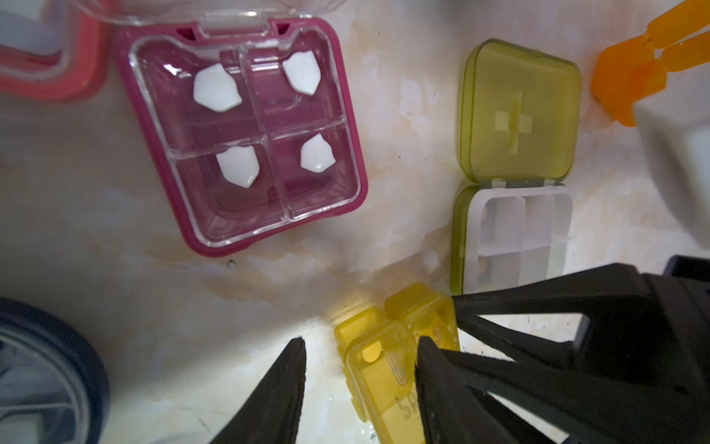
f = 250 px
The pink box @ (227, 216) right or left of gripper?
left
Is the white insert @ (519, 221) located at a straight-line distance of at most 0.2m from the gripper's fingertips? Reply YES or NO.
YES.
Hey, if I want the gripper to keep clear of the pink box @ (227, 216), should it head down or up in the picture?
down
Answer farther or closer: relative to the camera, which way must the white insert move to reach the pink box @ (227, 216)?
closer
